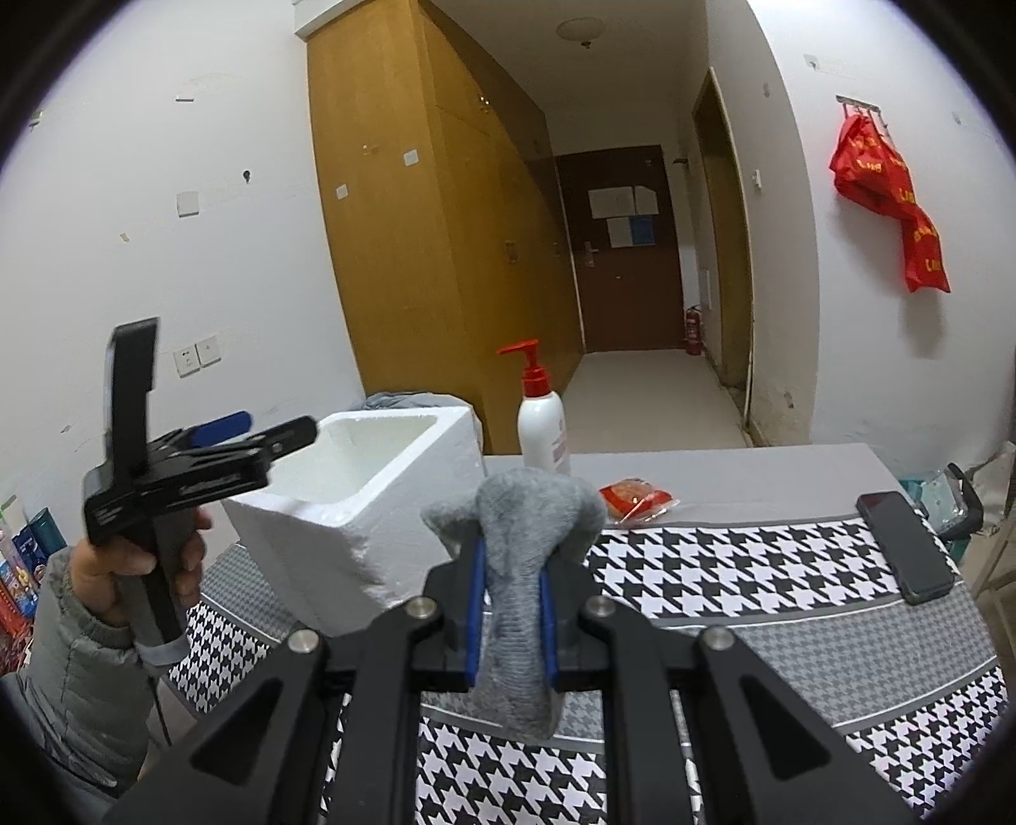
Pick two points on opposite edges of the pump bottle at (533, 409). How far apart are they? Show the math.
Actual size ≈ 4.6 cm
Edges: (516, 413), (562, 403)
Apparent size = √((562 - 516)² + (413 - 403)²) = 47 px
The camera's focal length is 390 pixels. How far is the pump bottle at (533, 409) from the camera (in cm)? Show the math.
Depth = focal length · actual size / apparent size = 390 · 4.6 / 47 = 38.2 cm
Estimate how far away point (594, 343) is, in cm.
384.0
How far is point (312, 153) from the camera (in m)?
1.25
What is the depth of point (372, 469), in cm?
39.9
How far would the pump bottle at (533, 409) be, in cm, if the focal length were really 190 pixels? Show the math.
Depth = focal length · actual size / apparent size = 190 · 4.6 / 47 = 18.6 cm
